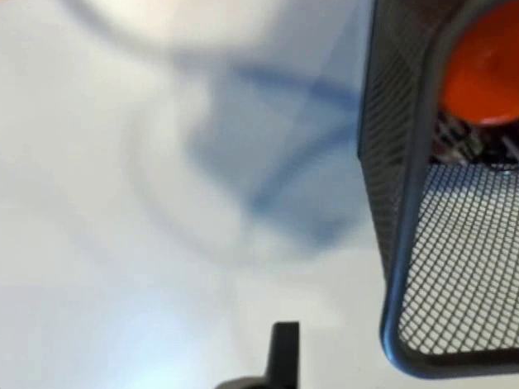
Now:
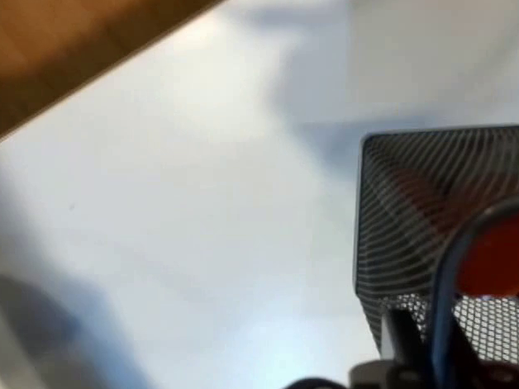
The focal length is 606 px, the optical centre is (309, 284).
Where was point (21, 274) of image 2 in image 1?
out of view
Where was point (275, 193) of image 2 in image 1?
[134, 224]
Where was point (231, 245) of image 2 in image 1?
[71, 280]
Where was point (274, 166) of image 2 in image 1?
[136, 191]
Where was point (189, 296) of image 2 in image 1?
[9, 335]
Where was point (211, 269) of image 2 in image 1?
[41, 306]
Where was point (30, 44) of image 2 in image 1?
out of view
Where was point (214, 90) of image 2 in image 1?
[60, 83]
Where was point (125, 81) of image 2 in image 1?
out of view
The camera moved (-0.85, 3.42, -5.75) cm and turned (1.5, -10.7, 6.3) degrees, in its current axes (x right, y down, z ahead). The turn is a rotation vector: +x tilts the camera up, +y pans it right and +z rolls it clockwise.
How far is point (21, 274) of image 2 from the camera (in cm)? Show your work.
Same point in image 1: out of view, so can't triangulate
Depth by eye ≈ 32.7 cm
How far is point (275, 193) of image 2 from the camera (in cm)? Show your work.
Same point in image 1: (134, 224)
Lens distortion: small
With the camera's turn undone = (134, 224) rotated by (-1.5, 10.7, -6.3) degrees = (247, 255)
Disparity in y = 255 − 193 = 62 px
Pixels from centre = 255 − 284 = -29 px
Depth = (focal length × move down − pixels from centre × move ahead) / disparity = (606 × 3.42 − (-29) × (-5.75)) / 62 = (2072.52 − 166.75) / 62 = 1905.77 / 62 = 30.7 cm
